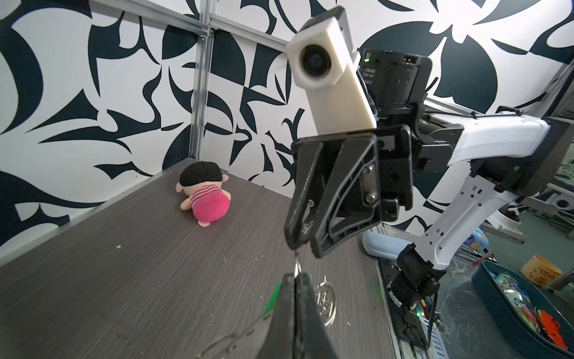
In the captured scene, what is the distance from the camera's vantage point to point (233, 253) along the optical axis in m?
0.48

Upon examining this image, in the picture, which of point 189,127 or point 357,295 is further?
point 189,127

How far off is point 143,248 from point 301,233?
458mm

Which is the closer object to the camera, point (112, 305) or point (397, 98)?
point (397, 98)

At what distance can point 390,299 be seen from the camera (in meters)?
0.51

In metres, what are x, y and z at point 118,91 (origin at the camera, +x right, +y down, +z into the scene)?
(-0.408, -0.173, 0.464)

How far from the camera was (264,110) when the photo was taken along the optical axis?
28.43 inches

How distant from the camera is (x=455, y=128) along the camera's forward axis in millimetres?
238

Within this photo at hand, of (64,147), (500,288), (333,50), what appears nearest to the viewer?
(333,50)

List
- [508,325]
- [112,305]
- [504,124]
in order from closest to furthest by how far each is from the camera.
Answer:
[504,124]
[112,305]
[508,325]

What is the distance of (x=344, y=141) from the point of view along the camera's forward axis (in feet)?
0.49

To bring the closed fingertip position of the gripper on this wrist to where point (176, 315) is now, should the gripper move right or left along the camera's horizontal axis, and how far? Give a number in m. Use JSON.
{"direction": "left", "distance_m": 0.203}

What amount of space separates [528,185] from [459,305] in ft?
1.38

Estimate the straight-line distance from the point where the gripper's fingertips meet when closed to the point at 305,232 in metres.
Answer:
0.04

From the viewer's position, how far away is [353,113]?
0.15m

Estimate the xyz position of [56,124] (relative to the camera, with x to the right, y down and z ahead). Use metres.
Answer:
(-0.445, -0.081, 0.376)

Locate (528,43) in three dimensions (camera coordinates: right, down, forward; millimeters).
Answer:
(628, -321, 535)

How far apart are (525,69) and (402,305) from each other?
27.12 inches

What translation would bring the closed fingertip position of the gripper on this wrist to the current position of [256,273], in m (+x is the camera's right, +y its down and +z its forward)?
(-0.085, 0.168, 0.365)

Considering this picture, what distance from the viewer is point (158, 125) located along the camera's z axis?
0.61m

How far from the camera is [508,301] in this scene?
53.1cm

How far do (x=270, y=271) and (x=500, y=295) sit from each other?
2.108 feet

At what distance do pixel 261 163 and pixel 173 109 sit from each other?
340 mm

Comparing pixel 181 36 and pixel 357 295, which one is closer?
pixel 357 295

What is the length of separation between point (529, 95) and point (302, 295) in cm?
87.5

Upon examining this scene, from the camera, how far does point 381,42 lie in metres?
0.59

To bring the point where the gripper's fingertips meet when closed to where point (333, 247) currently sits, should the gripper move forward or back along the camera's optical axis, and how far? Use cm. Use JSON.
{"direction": "forward", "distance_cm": 2.5}
